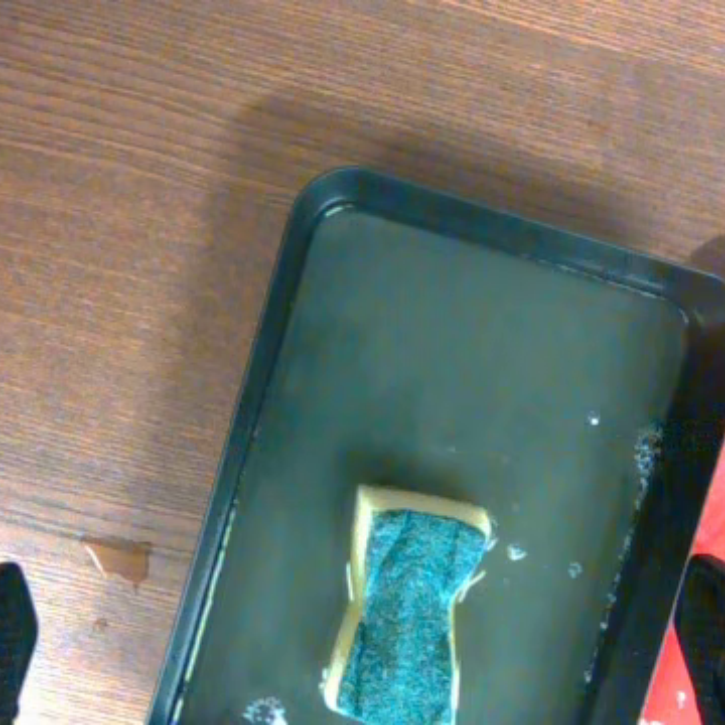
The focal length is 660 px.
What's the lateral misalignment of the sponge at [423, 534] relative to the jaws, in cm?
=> I need to move sideways to line up with the sponge at [423, 534], and the move is 2.6 cm right.
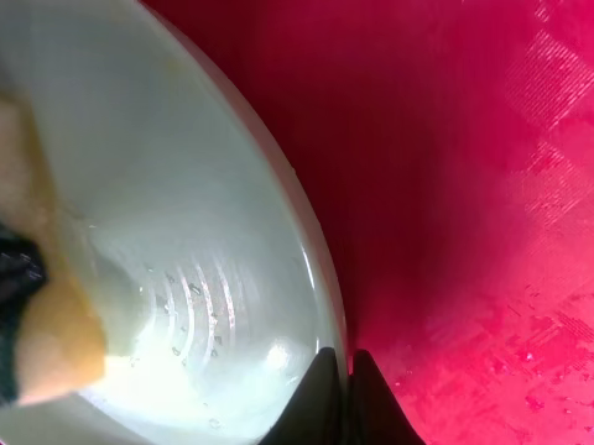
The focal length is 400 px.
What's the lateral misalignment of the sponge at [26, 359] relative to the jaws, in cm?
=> I need to move sideways to line up with the sponge at [26, 359], and the move is 10.2 cm left.
